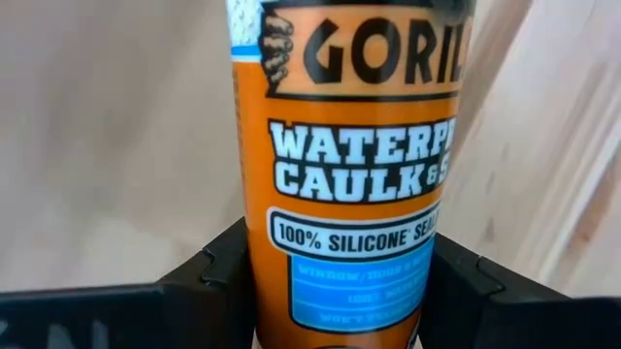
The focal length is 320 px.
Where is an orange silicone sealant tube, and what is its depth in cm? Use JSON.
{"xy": [347, 66], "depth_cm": 4.9}
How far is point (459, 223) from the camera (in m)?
0.15
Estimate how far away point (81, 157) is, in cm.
11.1
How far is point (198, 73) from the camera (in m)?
0.12
